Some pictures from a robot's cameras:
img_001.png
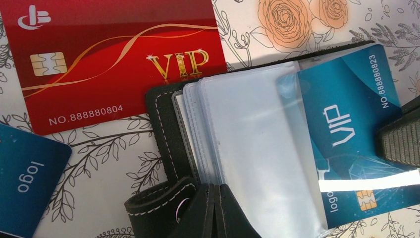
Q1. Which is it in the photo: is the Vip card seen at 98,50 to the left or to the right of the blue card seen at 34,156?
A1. right

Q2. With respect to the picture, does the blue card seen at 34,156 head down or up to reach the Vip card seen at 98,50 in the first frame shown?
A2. up

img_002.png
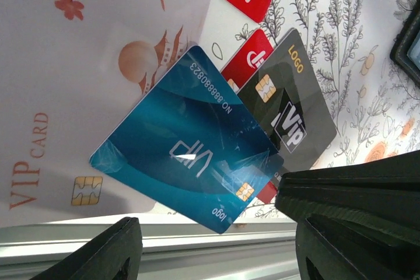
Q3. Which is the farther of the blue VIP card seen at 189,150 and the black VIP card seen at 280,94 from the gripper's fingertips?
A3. the black VIP card

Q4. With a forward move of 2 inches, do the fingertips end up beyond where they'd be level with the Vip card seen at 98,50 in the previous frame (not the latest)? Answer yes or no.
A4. yes

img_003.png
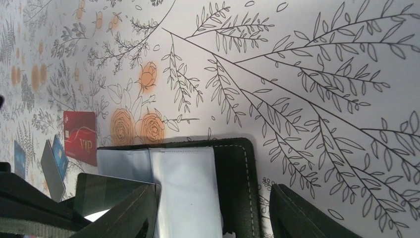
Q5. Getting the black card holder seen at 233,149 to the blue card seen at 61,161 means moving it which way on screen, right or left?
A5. left

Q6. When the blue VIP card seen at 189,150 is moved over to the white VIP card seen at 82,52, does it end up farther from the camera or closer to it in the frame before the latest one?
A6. closer

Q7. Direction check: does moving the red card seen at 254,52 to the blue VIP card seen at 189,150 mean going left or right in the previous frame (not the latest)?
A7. left

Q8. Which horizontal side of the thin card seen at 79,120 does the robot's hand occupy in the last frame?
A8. right

